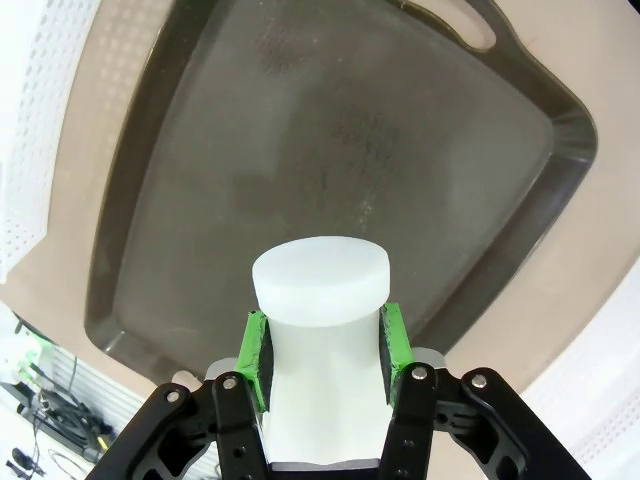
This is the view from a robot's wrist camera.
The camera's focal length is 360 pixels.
1. Find the tray floor and give the pixel. If it isn't there, say 'not visible'.
(301, 121)
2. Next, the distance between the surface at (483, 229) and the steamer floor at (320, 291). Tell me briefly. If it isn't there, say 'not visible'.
not visible
3. From the camera, how far is the surface at (535, 20)? Tell me briefly.
Close to 17.6 cm.
4. Is the surface at (31, 393) or is the surface at (41, 131) the farther one from the camera? Tell me briefly.
The surface at (31, 393) is further away.
